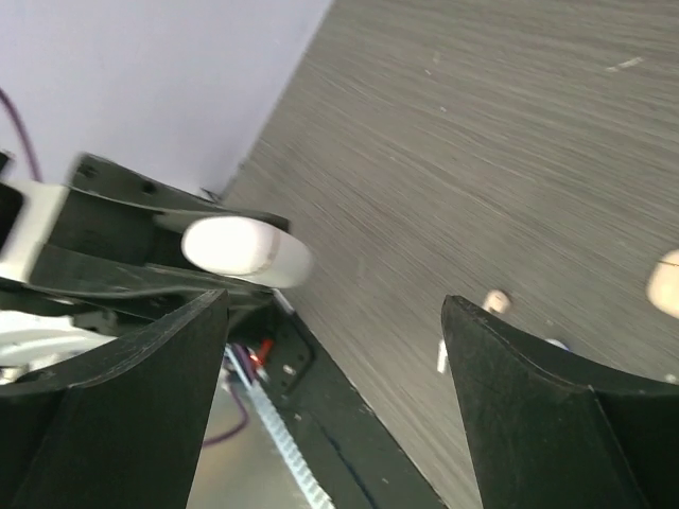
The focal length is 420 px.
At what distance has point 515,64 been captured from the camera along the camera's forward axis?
38.8cm

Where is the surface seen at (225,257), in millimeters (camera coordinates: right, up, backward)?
(-45, -1, -162)

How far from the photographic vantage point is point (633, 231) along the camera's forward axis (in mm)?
298

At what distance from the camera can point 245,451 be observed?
0.514 meters

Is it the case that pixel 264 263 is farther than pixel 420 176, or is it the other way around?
pixel 420 176

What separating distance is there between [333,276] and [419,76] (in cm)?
24.4

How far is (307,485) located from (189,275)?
345 millimetres

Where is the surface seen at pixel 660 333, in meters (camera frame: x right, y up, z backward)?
(0.214, -0.053, -0.276)

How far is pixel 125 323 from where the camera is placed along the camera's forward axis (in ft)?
1.099

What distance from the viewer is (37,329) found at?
1.181 ft

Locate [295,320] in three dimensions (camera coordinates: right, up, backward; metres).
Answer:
(-0.055, -0.081, -0.505)

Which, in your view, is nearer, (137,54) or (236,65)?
(137,54)

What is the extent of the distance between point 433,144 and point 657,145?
7.49 inches

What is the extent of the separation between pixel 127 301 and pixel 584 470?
0.696ft

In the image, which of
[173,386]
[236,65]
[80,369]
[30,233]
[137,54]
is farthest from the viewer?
[236,65]

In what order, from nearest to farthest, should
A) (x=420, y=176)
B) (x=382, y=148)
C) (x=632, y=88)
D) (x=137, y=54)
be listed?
(x=632, y=88)
(x=420, y=176)
(x=382, y=148)
(x=137, y=54)

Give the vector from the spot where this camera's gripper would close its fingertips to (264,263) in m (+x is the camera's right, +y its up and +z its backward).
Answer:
(-0.027, 0.014, -0.012)

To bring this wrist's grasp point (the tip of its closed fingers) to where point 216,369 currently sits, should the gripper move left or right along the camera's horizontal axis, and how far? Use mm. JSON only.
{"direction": "left", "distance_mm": 38}

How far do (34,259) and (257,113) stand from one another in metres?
0.563

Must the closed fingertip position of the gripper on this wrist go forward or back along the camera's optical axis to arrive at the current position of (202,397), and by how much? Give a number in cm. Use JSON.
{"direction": "back", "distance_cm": 2.7}

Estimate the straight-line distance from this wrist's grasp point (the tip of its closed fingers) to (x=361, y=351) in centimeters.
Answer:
29.7

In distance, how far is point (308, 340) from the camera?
0.484 meters

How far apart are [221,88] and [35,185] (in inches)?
19.03

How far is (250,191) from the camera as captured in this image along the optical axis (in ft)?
2.070

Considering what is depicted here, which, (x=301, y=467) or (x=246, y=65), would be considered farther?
(x=246, y=65)

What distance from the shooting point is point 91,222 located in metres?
0.217

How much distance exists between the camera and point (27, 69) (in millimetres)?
508
